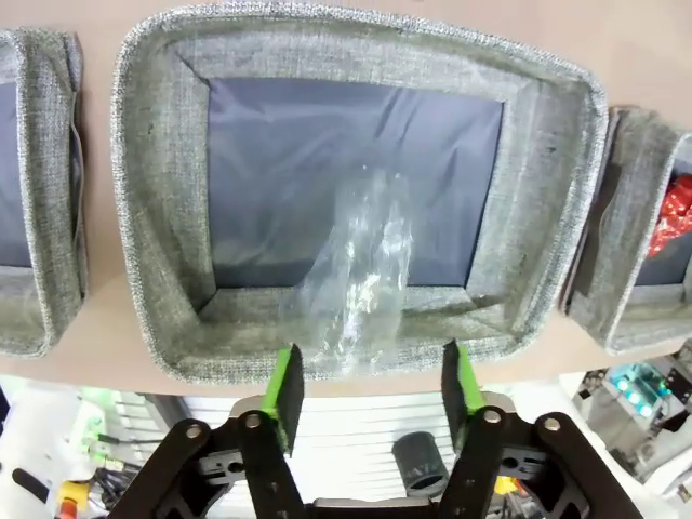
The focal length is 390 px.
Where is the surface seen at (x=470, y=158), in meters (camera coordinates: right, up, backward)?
(0.091, 0.081, -0.279)

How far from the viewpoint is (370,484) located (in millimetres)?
691

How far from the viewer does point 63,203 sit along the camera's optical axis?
0.21 metres

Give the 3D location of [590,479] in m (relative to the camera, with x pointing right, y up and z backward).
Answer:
(0.059, -0.052, -0.073)

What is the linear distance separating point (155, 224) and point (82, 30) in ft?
0.52

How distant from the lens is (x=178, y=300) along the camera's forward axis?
24.7cm

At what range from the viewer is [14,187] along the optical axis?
0.22 meters

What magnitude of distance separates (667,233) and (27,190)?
1.715 feet

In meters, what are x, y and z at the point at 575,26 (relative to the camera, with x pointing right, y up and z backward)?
(0.190, 0.201, -0.247)

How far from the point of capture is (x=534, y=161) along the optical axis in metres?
0.27

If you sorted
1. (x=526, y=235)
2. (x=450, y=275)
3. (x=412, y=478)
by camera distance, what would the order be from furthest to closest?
(x=412, y=478) → (x=450, y=275) → (x=526, y=235)

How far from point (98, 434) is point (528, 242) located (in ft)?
2.06

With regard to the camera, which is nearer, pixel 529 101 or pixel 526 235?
pixel 529 101

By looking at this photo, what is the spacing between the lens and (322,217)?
0.28 metres

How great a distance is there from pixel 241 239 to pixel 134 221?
0.10 m

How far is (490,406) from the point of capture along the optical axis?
10.7cm

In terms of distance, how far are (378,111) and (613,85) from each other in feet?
0.76

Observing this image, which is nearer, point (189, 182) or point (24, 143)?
point (24, 143)

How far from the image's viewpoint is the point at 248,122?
0.24 meters

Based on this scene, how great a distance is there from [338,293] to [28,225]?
0.733 feet

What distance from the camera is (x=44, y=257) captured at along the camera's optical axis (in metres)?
0.19

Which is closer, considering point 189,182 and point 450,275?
point 189,182

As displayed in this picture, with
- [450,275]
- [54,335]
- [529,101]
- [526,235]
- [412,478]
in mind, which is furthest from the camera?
[412,478]
